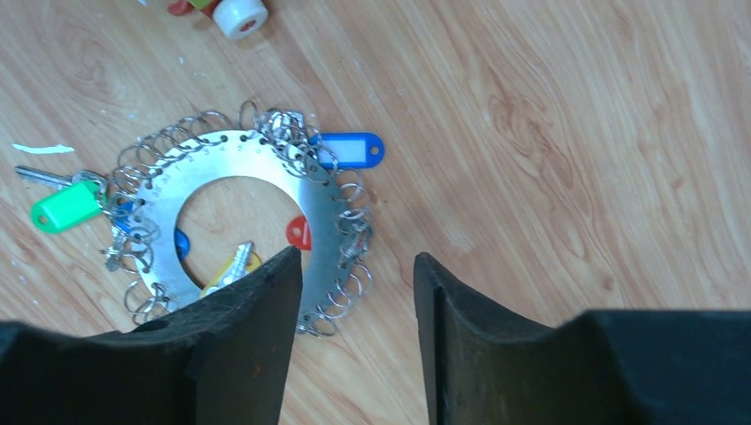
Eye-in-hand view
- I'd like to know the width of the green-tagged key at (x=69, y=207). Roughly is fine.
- About 1 in
